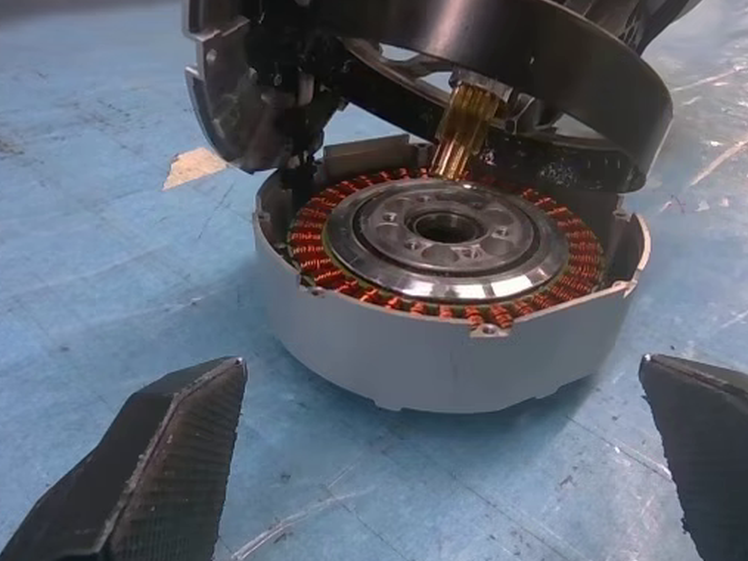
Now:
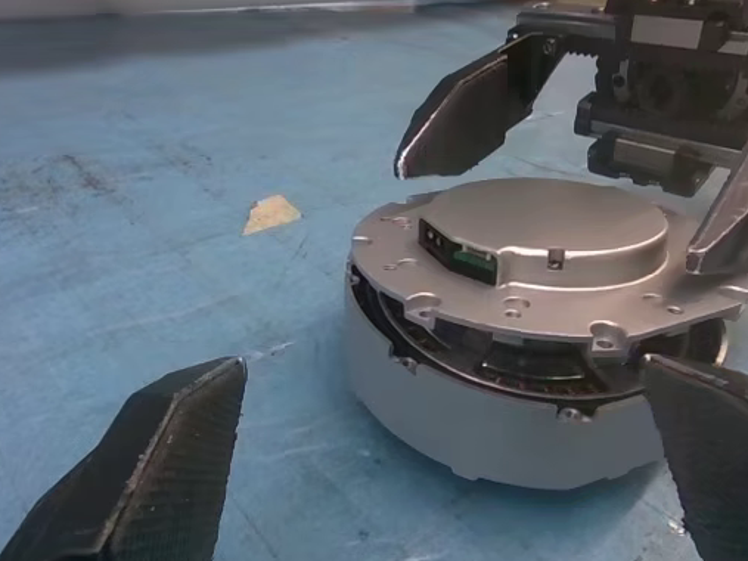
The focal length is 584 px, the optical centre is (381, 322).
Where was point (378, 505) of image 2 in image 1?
[301, 447]
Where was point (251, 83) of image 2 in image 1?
[174, 37]
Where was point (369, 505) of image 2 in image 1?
[291, 448]
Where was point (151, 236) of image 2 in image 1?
[62, 196]
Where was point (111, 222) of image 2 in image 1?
[19, 184]
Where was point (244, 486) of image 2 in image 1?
hidden
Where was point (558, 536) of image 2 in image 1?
[487, 463]
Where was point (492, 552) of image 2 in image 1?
[419, 484]
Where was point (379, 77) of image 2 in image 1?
hidden
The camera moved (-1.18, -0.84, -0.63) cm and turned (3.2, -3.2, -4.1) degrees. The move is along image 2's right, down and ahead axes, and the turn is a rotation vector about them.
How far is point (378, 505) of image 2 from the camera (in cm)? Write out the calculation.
Same point in image 1: (301, 447)
Lens distortion: small
Corrected for the turn = (301, 447) rotated by (-3.2, 3.2, 4.1) degrees = (323, 476)
Parallax in x = 323 - 378 = -55 px
Pixels from centre = 323 - 381 = -58 px
Depth = (focal length * move right - pixels from centre * move ahead) / parallax = (584 * (-1.18) - (-58) * (-0.63)) / (-55) = (-689.12 - 36.54) / (-55) = -725.66 / (-55) = 13.2 cm
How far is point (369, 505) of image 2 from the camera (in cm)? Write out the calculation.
Same point in image 1: (291, 448)
Lens distortion: small
Corrected for the turn = (291, 448) rotated by (-3.2, 3.2, 4.1) degrees = (313, 476)
Parallax in x = 313 - 369 = -56 px
Pixels from centre = 313 - 381 = -68 px
Depth = (focal length * move right - pixels from centre * move ahead) / parallax = (584 * (-1.18) - (-68) * (-0.63)) / (-56) = (-689.12 - 42.84) / (-56) = -731.96 / (-56) = 13.1 cm
